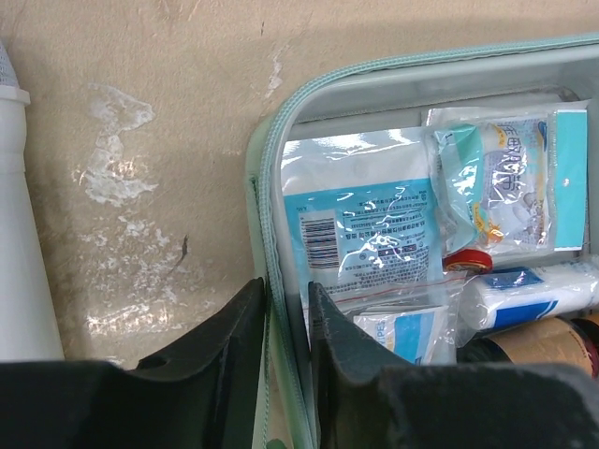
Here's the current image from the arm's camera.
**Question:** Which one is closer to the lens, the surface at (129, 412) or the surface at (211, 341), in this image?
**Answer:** the surface at (129, 412)

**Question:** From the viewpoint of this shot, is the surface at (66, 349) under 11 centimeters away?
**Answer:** no

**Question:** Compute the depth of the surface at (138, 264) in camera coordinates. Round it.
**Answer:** 19 centimeters

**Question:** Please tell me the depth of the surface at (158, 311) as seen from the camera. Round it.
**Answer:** 20 centimeters

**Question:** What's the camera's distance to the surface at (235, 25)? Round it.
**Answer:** 19 centimeters

